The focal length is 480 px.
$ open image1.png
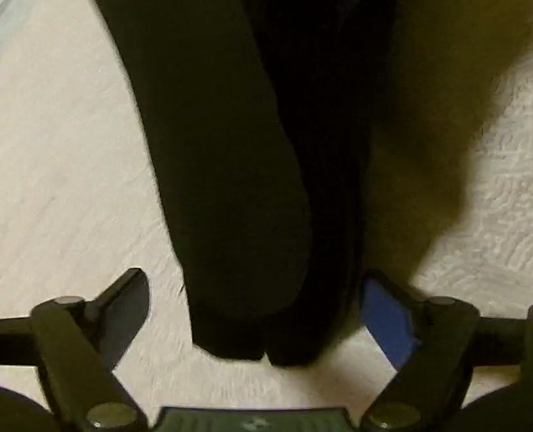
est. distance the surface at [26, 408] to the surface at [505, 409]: 3 in
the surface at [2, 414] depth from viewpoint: 2 in
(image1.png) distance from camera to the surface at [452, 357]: 3 in
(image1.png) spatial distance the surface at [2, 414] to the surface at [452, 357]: 3 in
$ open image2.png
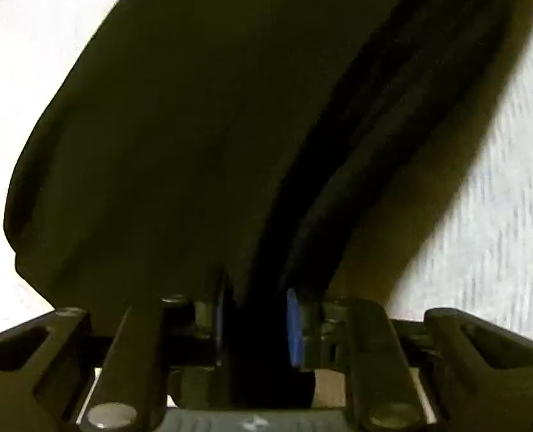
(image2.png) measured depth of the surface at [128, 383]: 3 in
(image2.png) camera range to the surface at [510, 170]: 8 in
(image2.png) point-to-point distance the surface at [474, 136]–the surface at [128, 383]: 8 in
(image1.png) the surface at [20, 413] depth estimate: 2 in
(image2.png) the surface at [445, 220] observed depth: 8 in
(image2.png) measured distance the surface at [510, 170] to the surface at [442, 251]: 2 in
